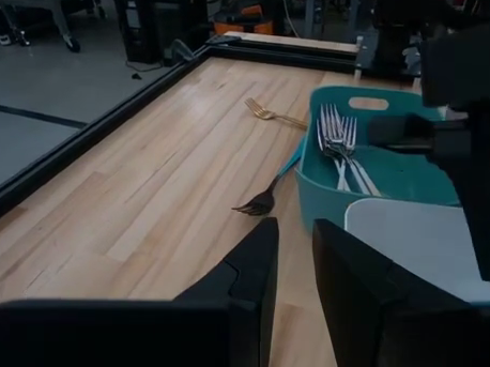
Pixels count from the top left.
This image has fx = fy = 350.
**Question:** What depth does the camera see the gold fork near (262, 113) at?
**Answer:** 54.0cm.

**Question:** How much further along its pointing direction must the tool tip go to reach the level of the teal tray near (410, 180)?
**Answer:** 28.7cm.

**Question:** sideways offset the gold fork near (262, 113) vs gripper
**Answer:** Left by 2.1cm.

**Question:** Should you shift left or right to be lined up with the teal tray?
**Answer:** Right.

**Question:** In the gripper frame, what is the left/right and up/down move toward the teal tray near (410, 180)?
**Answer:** Right by 15.6cm, then down by 8.7cm.

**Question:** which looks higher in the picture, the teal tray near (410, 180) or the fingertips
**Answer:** The teal tray near (410, 180).

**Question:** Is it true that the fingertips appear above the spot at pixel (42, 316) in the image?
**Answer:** Yes.

